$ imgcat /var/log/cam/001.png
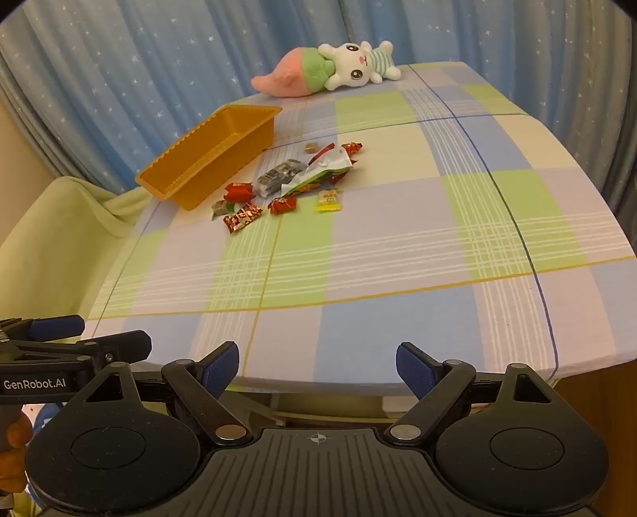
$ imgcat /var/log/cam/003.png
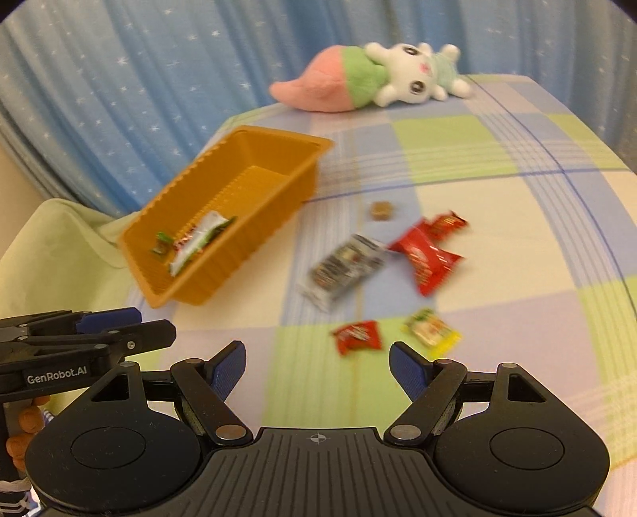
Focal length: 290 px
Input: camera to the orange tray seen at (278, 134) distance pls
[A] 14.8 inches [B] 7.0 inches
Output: A
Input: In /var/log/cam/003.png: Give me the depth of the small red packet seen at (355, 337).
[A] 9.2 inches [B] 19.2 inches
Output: A
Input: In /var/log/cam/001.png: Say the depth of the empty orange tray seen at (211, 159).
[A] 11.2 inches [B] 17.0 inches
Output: B
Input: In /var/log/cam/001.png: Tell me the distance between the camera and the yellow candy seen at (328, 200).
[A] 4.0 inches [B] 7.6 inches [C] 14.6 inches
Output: C
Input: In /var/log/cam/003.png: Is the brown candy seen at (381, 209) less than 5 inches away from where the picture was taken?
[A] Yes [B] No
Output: B
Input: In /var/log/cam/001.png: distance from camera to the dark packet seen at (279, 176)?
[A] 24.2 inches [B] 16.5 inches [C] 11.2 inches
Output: B
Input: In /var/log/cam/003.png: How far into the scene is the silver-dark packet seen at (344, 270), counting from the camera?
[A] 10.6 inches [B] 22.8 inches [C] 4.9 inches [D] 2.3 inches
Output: A
